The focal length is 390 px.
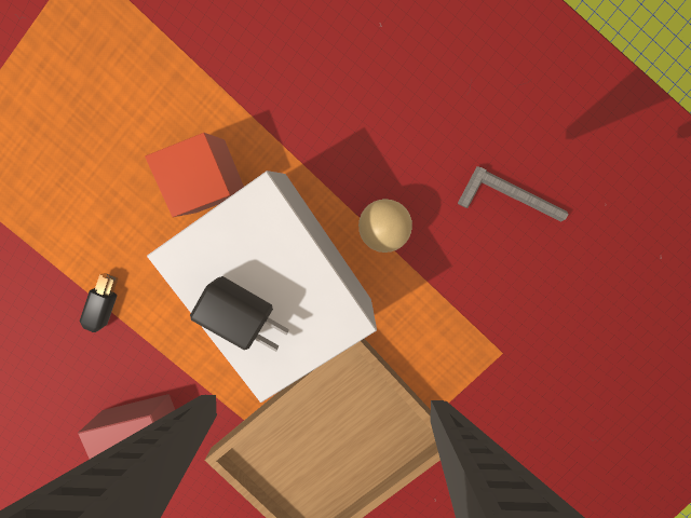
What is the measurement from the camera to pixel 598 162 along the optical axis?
0.981 feet

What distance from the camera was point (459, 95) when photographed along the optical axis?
29.1cm

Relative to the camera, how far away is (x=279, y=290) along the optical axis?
247 millimetres

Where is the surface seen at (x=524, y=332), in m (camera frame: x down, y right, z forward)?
(0.062, 0.151, 0.326)

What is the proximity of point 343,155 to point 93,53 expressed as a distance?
20.0cm

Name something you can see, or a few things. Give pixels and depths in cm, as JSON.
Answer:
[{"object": "tray", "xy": [330, 441], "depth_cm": 34.3}, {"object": "block", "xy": [194, 174], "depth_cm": 26.0}, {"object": "plug", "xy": [99, 303], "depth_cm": 30.9}, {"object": "box", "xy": [275, 273], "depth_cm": 24.5}, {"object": "ball", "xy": [384, 226], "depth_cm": 27.0}, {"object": "charger", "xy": [234, 314], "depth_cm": 22.3}]

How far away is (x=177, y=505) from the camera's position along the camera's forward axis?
36.1cm

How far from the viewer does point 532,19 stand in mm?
280

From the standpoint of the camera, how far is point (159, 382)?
33.8cm

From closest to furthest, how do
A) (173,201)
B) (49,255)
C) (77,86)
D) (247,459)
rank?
(173,201) → (77,86) → (49,255) → (247,459)

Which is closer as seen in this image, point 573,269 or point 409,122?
point 409,122

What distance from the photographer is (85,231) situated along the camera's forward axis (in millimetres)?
312

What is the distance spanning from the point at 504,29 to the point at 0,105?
38.3 cm

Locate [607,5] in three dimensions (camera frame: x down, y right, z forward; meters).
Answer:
(-0.624, 0.645, 0.951)

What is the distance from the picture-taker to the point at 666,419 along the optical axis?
340 millimetres

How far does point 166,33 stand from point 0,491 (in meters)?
0.434

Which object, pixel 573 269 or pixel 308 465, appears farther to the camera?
pixel 308 465

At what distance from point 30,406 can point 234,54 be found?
35.0 centimetres
